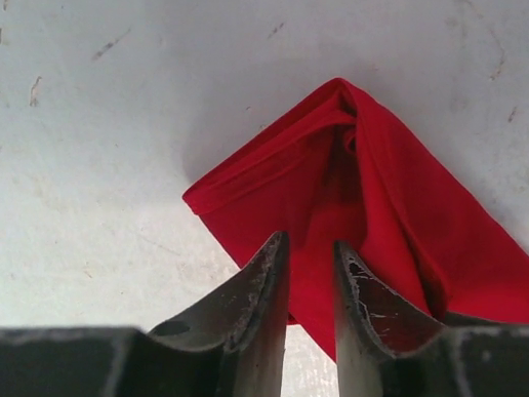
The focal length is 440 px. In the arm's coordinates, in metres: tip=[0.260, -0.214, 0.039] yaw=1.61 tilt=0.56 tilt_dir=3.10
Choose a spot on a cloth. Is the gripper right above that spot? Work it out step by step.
Cloth: pixel (335, 176)
Spot straight below the gripper: (304, 222)
Offset right in the image ≈ 0.012 m
Offset up in the image ≈ 0.018 m
Image right, in the arm's axes = (cos(yaw), sin(yaw)) = (cos(1.61), sin(1.61)) = (-0.039, 0.999)
Image up, in the arm's axes = (-sin(yaw), cos(yaw)) = (-0.999, -0.039)
Move = offset right × image right + offset up × image up = 0.012 × (-0.039, 0.999) + 0.018 × (-0.999, -0.039) = (-0.018, 0.011) m
Target = tip + move = (0.260, -0.214) + (-0.018, 0.011) = (0.242, -0.203) m
Length of the move = √((-0.018)² + 0.011²) = 0.021 m
Lined up (within 0.02 m)? 0.021 ≥ 0.02, so no
